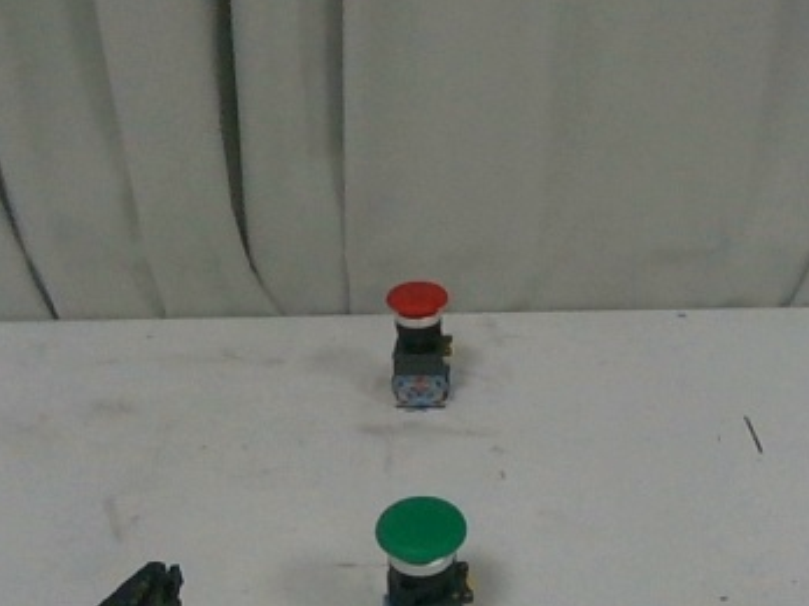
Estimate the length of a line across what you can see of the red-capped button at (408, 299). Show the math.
Actual size: about 3.7 cm
Opposite edges: (385, 299), (446, 299)
Size in the image = 446 - 385 = 61 px
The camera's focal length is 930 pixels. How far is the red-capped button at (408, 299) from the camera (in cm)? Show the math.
Distance = focal length * actual size / size in the image = 930 * 3.7 / 61 = 56.4 cm
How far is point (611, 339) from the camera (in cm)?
67.4
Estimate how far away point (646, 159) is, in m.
0.63
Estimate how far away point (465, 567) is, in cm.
41.6
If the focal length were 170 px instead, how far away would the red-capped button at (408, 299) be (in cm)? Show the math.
Distance = focal length * actual size / size in the image = 170 * 3.7 / 61 = 10.3 cm
